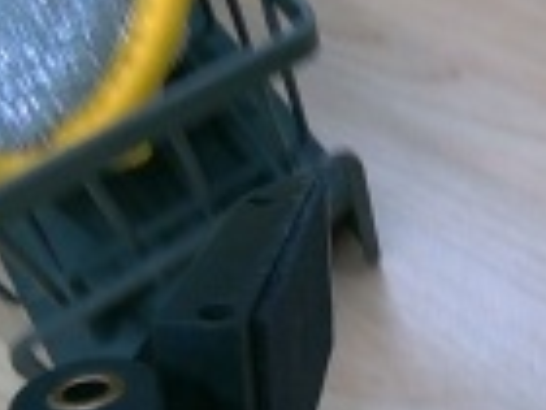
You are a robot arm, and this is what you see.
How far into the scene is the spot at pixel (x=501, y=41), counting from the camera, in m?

About 0.298 m.

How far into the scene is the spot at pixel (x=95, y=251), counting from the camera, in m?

About 0.238 m.

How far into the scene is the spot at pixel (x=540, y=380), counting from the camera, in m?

About 0.227 m.

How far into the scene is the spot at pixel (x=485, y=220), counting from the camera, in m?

About 0.259 m.

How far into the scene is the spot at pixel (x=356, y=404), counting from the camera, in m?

About 0.237 m.

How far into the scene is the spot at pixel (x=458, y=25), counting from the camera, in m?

About 0.306 m.

